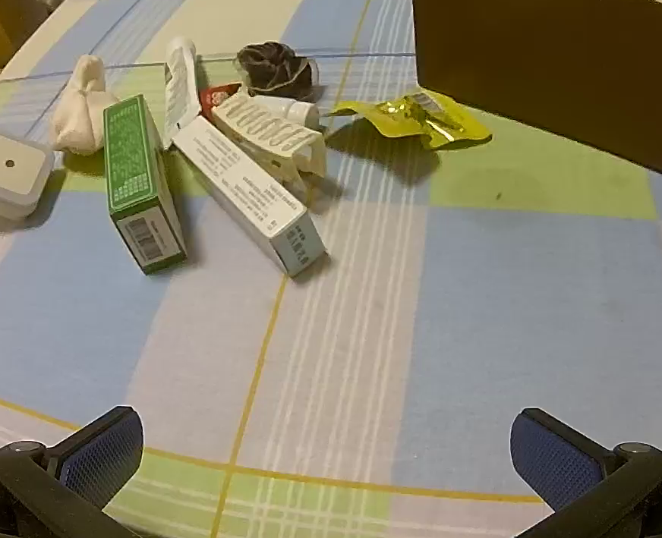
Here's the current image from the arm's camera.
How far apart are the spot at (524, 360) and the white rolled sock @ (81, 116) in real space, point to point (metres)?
Approximately 0.342 metres
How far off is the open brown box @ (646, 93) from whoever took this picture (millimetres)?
Approximately 301 millimetres
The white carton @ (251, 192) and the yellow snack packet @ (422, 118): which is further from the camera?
The yellow snack packet
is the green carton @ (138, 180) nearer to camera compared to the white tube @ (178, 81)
Yep
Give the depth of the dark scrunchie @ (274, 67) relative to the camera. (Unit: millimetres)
Approximately 403 millimetres
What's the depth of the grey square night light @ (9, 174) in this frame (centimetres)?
Approximately 37.2 centimetres
